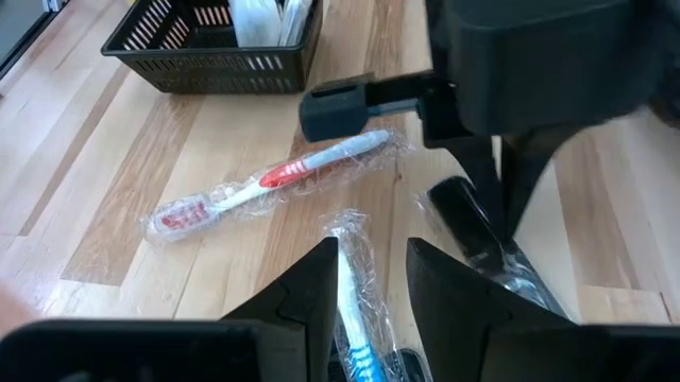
Which is at a greater distance from the camera, the black basket at pixel (217, 53) or pixel (536, 31)?
Answer: The black basket at pixel (217, 53).
distance camera pixel (460, 36)
Answer: ~8.9 centimetres.
Report the depth value at pixel (579, 253).
Answer: ~18.7 centimetres.
For the log: distance between pixel (524, 105) and the black basket at pixel (217, 53)?
Answer: ~20.8 centimetres.
